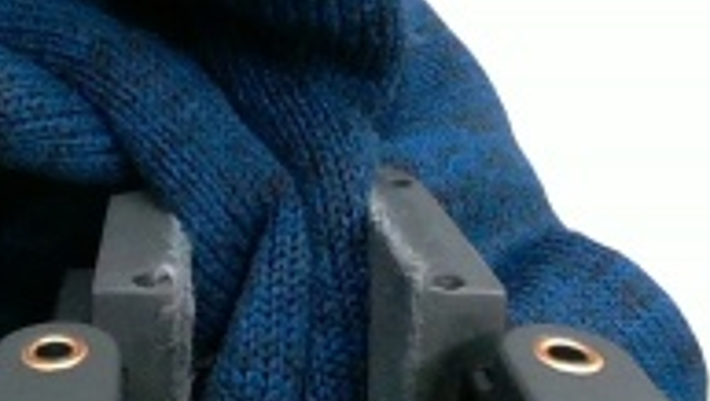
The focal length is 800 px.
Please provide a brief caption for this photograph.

Blue knitted fabric at a robotic gripper

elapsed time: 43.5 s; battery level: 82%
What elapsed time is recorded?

43.5 s

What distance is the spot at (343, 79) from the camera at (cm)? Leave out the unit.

10.4

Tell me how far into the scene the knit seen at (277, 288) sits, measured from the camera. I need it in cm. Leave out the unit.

9.1

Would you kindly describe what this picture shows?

The picture shows the two grey jaws of a gripper with folded, dark blue knitted fabric between and behind them, against a background that is white at the upper right.

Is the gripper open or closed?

The gripper is open, with a visible gap between its two jaws.

